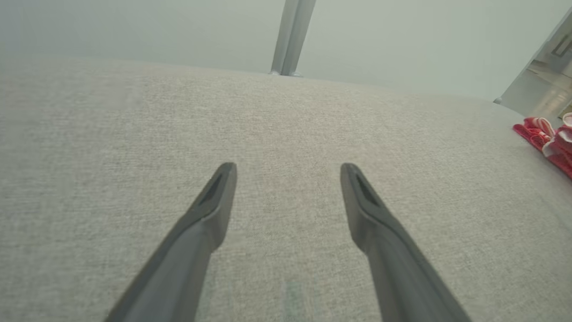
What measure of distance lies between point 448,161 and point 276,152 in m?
0.191

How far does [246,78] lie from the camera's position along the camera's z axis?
1.082 ft

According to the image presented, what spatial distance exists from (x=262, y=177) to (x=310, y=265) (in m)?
0.071

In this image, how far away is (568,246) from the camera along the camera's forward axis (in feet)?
0.755

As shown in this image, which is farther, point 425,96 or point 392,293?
point 425,96

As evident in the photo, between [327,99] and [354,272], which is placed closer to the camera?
[354,272]

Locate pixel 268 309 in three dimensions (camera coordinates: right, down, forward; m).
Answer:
(-0.008, 0.075, 0.132)

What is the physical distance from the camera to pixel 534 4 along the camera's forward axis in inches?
31.06

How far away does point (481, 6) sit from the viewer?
74.4cm

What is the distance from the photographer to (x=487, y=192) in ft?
0.837

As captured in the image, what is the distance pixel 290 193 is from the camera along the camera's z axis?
0.190 m

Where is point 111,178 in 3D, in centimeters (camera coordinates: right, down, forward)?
(-11.1, 1.1, 16.3)

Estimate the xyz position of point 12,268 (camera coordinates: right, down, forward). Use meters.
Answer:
(-0.129, 0.051, 0.114)

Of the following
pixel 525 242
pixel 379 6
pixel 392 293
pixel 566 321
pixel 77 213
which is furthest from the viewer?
pixel 379 6

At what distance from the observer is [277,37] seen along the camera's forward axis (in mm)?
630

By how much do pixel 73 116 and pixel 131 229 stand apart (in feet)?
0.401

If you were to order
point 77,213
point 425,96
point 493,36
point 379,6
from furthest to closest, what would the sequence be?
point 493,36 → point 379,6 → point 425,96 → point 77,213

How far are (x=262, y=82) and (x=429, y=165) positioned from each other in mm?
212

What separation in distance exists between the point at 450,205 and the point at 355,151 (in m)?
0.092

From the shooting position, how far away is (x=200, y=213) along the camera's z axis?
0.257 ft

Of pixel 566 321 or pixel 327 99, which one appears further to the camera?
pixel 327 99

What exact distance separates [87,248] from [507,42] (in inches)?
47.72

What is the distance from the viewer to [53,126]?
0.602ft
